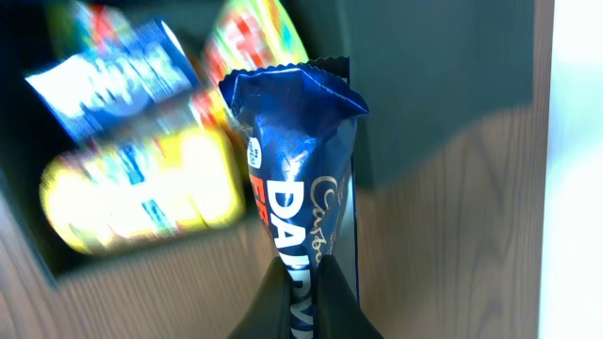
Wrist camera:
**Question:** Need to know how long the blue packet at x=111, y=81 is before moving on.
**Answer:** Estimated 0.08 m.

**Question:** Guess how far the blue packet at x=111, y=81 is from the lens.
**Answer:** 0.16 m from the camera.

